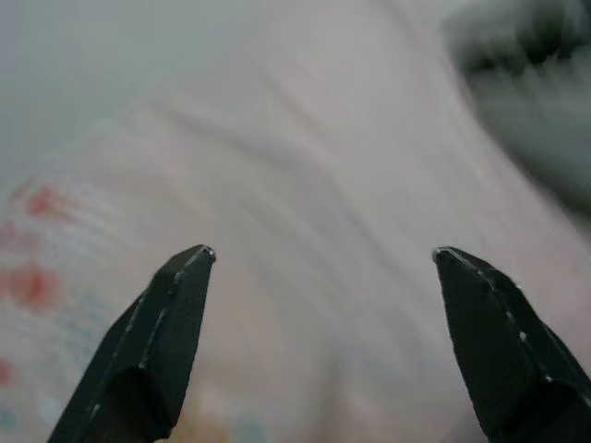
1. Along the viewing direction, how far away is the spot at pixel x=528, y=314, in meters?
0.077 m
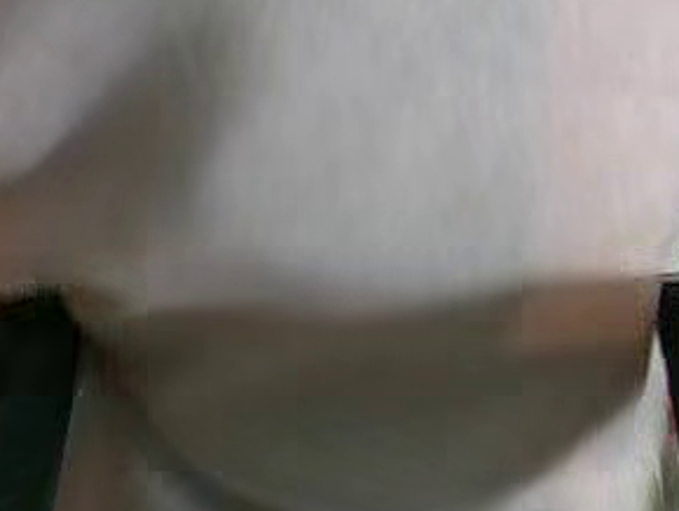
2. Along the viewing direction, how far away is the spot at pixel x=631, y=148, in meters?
0.087 m
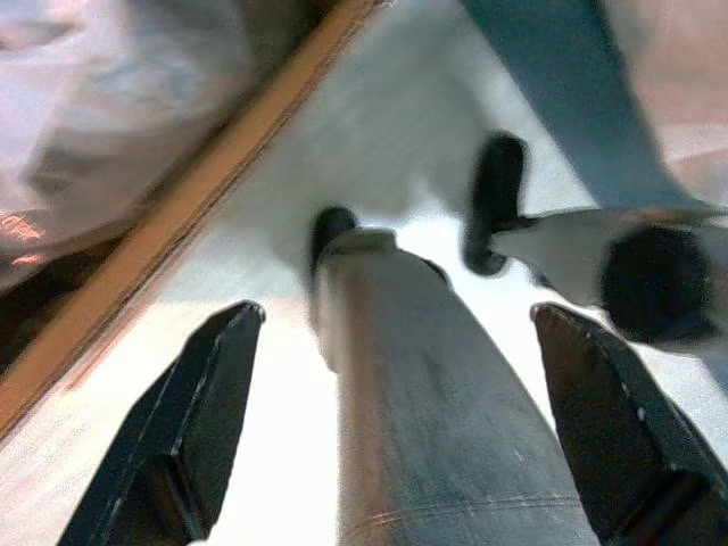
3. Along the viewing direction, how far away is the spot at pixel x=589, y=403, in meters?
0.087 m
